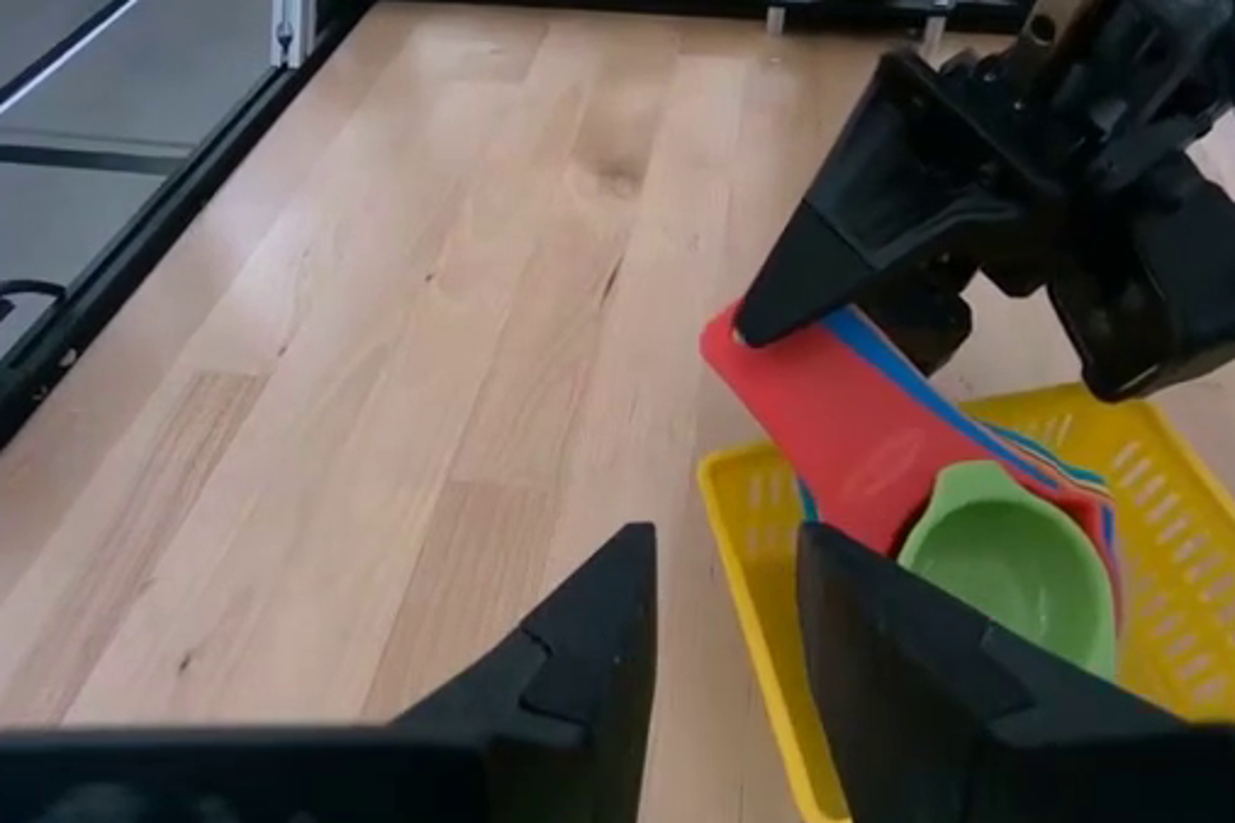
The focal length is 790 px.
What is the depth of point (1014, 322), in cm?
35.3
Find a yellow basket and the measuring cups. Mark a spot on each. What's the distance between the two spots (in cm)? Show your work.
Yellow basket: pixel (1219, 612), depth ≈ 23.9 cm
Measuring cups: pixel (997, 558), depth ≈ 18.1 cm
Difference in the image plane ≈ 9.7 cm
Depth difference = 23.9 − 18.1 = 5.8 cm
Total distance = √(difference in the image plane² + depth difference²) = √(9.7² + 5.8²) = 11.3 cm
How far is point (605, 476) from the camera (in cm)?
29.9
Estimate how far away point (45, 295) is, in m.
0.354
